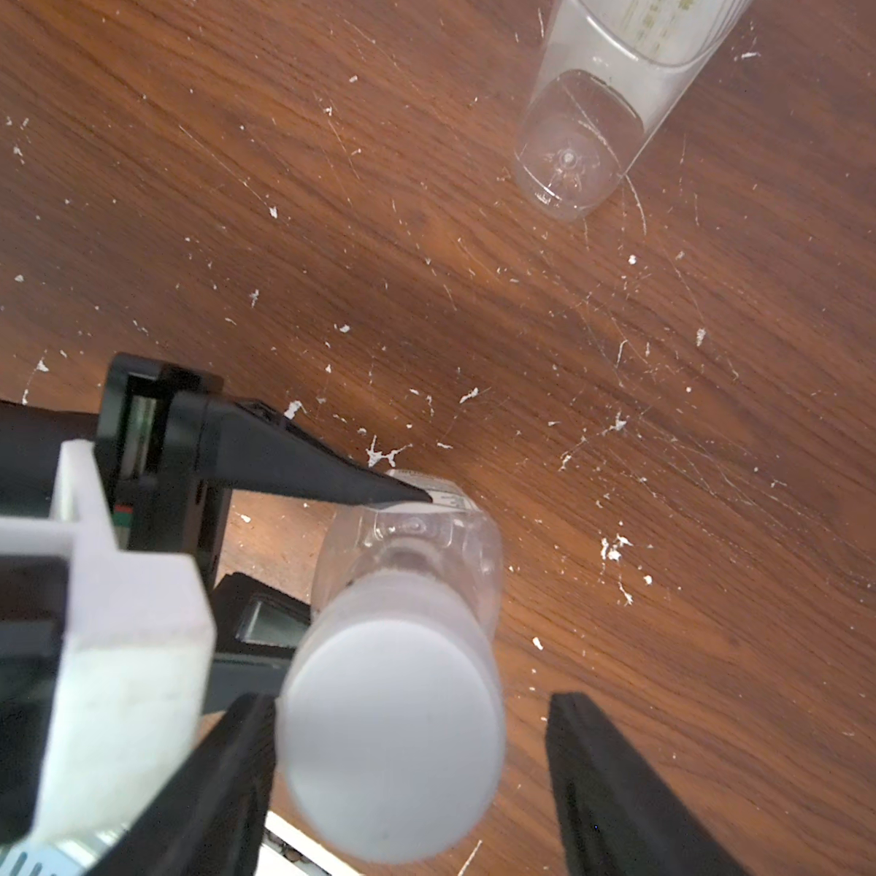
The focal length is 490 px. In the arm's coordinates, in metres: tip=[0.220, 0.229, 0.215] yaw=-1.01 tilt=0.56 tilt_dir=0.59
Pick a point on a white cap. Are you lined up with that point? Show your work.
White cap: pixel (393, 740)
Spot straight below the gripper: (394, 720)
Gap right in the picture ≈ 0.000 m
Gap up in the picture ≈ 0.004 m
Picture right, in the arm's axes = (cos(yaw), sin(yaw)) = (cos(-1.01), sin(-1.01)) = (0.532, -0.847)
Picture up, in the arm's axes = (-sin(yaw), cos(yaw)) = (0.847, 0.532)
Move = gap right × picture right + gap up × picture up = 0.000 × (0.532, -0.847) + 0.004 × (0.847, 0.532) = (0.003, 0.002) m
Goal = tip + move = (0.220, 0.229) + (0.003, 0.002) = (0.223, 0.231) m
Length of the move = √(0.003² + 0.002²) = 0.004 m
Lined up (within 0.02 m)? 0.004 < 0.02, so yes
